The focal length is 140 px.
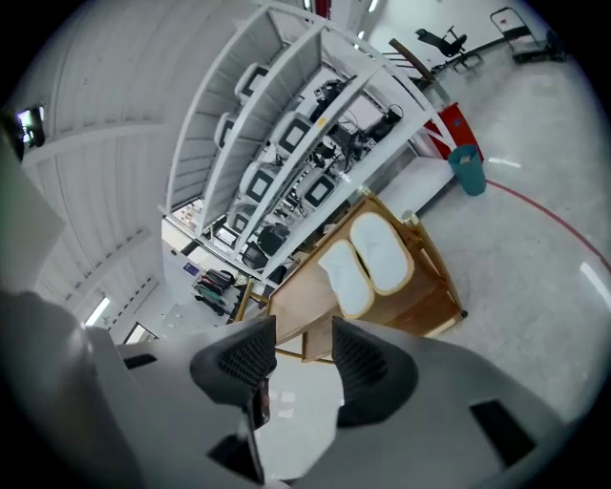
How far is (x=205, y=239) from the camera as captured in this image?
50.51 inches

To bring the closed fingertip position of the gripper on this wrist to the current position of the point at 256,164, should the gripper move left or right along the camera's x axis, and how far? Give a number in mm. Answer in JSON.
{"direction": "left", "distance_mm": 339}

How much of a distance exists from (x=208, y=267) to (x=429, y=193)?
5.53 meters

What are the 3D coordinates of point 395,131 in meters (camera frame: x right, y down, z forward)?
(0.659, -0.844, 0.761)

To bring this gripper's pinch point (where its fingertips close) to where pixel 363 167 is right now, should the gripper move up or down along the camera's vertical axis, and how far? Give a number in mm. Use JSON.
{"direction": "up", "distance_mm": 623}

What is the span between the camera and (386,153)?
0.73m

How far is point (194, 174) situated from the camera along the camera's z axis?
46.80 inches

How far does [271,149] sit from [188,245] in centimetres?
491.3

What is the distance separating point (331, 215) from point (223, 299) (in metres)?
3.98

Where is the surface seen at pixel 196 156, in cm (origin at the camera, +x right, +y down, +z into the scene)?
(-101.4, -87.7, 103.7)

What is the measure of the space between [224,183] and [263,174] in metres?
0.47

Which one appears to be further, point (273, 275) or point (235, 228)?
point (273, 275)

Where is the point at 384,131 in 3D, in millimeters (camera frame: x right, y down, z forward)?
(620, -907, 845)

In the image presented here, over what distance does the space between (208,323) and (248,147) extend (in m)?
4.03

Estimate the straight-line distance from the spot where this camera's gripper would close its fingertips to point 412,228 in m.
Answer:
0.25

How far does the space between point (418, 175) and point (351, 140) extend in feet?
2.12

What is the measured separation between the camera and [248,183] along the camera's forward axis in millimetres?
1016

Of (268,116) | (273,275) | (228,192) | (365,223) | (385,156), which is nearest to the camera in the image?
(365,223)

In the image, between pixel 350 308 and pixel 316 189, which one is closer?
pixel 350 308

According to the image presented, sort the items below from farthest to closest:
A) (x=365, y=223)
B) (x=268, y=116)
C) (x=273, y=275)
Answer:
(x=273, y=275)
(x=268, y=116)
(x=365, y=223)

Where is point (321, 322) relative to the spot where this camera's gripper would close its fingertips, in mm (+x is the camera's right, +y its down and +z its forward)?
(53, 138, 245)

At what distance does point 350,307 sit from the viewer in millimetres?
253

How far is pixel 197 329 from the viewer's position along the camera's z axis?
275.8 cm

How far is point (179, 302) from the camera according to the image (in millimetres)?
3011

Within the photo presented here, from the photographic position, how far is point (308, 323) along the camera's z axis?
0.36m

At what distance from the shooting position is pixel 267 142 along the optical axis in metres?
1.26
